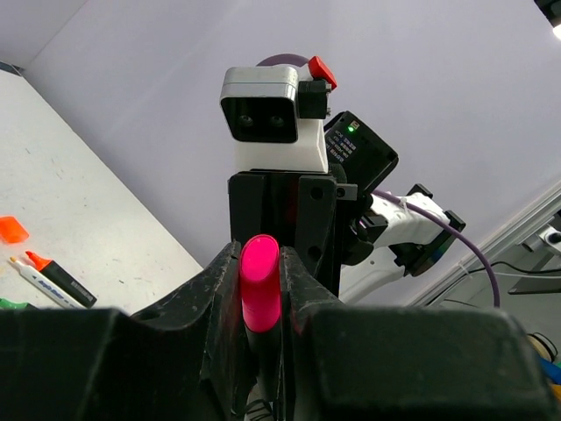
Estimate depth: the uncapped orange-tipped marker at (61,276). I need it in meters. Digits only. 0.414
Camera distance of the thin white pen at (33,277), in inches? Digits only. 15.4
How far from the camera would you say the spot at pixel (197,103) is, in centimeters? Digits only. 79.6
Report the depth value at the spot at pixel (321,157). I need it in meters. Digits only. 0.213
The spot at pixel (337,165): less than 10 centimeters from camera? No
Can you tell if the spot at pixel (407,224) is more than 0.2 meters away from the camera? Yes
